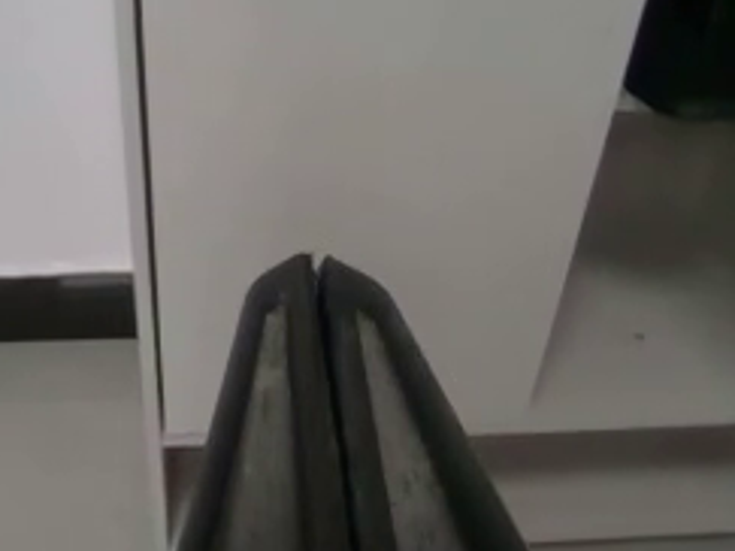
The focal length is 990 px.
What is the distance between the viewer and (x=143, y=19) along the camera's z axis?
1.649ft

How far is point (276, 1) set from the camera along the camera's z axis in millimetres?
519

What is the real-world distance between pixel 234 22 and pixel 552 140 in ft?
0.69

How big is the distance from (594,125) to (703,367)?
331 mm

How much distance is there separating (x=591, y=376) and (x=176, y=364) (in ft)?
1.18

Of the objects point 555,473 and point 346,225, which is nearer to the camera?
point 346,225

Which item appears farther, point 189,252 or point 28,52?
point 28,52

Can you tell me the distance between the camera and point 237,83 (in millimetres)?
542

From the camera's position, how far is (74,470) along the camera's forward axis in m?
0.89

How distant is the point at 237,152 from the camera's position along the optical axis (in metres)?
0.57

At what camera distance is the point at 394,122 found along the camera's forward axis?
0.58 meters

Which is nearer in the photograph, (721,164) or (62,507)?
(62,507)

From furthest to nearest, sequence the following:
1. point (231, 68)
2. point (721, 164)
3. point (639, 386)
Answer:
point (721, 164), point (639, 386), point (231, 68)

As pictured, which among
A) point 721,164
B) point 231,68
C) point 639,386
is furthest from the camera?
point 721,164

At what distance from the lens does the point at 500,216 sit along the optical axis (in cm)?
64.4

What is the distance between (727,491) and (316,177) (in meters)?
0.55

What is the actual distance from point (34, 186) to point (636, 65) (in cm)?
54.4

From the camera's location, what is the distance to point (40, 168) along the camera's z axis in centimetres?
91.0

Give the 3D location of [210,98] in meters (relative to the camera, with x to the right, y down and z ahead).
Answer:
(-0.088, -0.097, 0.542)

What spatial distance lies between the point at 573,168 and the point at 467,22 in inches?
4.99

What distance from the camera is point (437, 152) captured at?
60.3 centimetres

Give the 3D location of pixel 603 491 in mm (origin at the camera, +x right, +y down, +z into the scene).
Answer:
(206, 194, 904)

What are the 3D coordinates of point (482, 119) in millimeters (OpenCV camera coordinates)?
(64, -90, 595)
